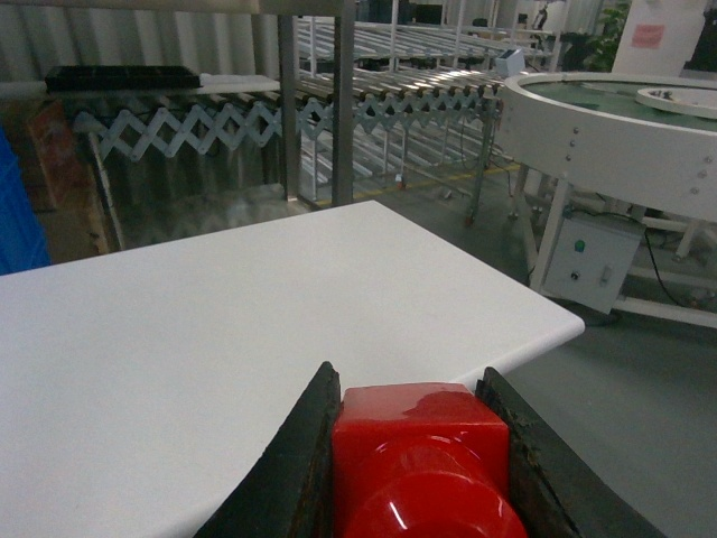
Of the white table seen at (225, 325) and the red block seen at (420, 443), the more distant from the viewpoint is the white table.
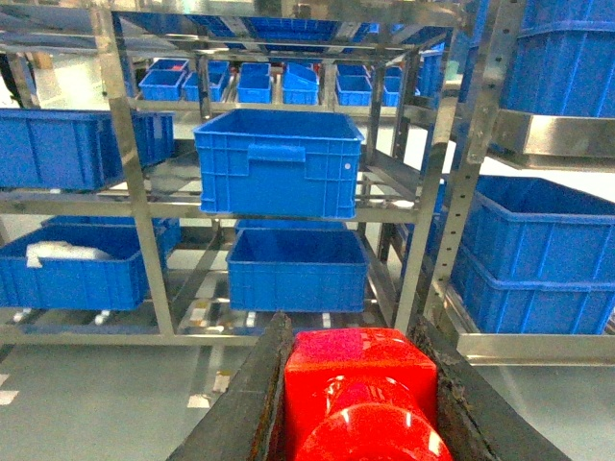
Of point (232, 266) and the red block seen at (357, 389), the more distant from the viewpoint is point (232, 266).
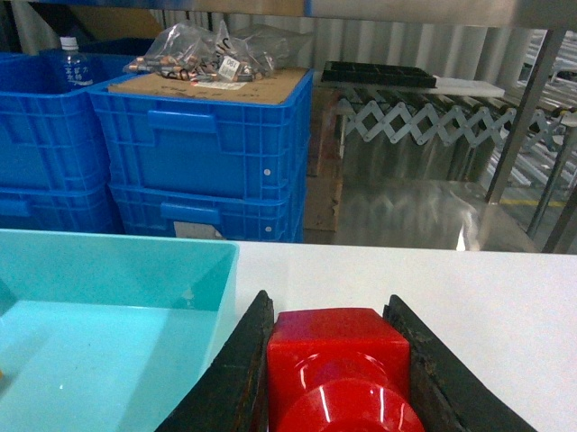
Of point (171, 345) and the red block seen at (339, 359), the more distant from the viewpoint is point (171, 345).
